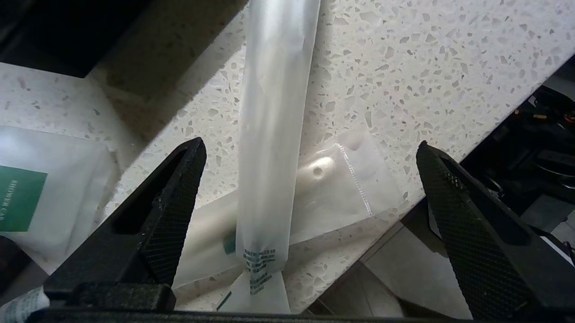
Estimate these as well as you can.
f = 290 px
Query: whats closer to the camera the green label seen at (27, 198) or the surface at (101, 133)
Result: green label seen at (27, 198)
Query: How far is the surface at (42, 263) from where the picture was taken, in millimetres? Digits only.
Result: 165
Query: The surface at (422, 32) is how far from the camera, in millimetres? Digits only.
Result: 142
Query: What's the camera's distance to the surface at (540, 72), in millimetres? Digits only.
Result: 141
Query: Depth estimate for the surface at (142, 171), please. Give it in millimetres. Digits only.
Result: 158
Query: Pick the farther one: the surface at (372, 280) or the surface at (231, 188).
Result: surface at (372, 280)
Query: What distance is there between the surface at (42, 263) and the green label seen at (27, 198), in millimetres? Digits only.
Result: 53
